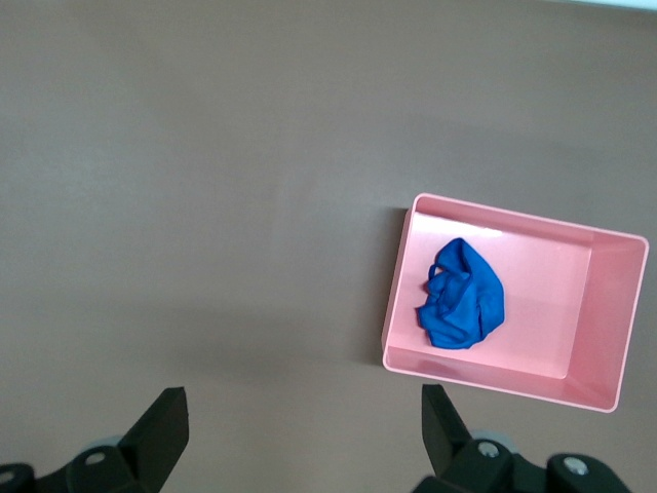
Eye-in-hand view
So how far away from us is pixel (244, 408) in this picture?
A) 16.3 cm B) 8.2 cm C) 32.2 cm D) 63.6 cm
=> D) 63.6 cm
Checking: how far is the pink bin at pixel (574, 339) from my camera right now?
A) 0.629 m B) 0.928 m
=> A) 0.629 m
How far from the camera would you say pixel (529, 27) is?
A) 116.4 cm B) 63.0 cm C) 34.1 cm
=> B) 63.0 cm
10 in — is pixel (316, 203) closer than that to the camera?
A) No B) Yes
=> A) No
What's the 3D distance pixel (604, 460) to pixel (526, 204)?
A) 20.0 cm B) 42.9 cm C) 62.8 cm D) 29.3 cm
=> B) 42.9 cm
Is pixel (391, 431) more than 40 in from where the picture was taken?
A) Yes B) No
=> B) No
